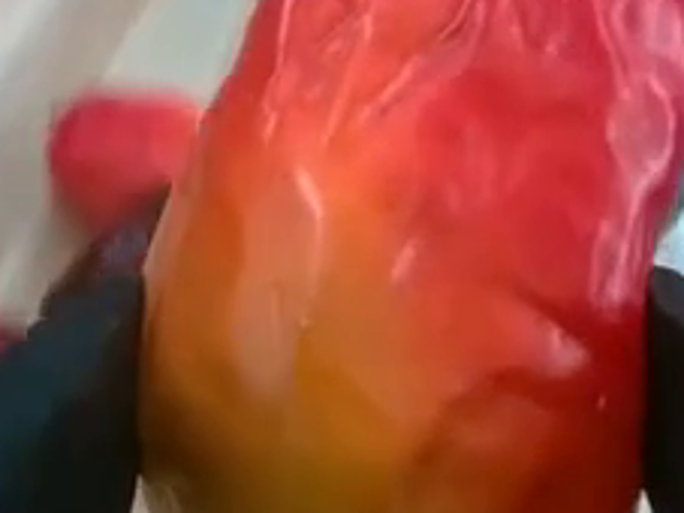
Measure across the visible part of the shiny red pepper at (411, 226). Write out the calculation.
True span: about 4.6 cm
Opposite edges: (180, 187), (649, 268)
Span in the image = sqrt((649 - 180)^2 + (268 - 187)^2) = 476 px
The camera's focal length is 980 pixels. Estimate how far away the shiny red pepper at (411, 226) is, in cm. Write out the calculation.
Depth = focal length * true span / span in the image = 980 * 4.6 / 476 = 9.5 cm
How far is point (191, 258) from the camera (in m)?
0.09
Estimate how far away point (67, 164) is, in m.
0.34
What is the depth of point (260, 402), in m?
0.08
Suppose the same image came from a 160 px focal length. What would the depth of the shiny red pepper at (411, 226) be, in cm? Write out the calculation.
Depth = focal length * true span / span in the image = 160 * 4.6 / 476 = 1.5 cm
